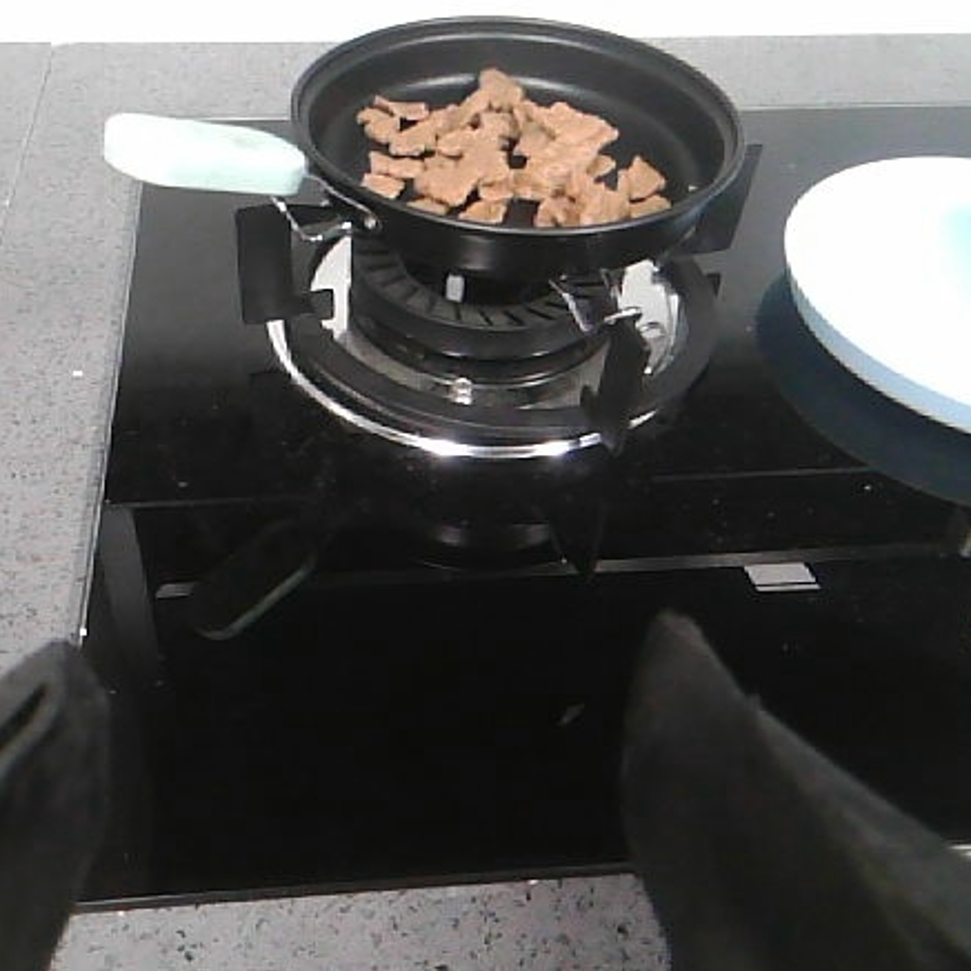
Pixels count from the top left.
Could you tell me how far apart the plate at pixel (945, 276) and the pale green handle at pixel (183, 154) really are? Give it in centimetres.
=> 33.6
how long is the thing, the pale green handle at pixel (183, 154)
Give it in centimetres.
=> 6.2
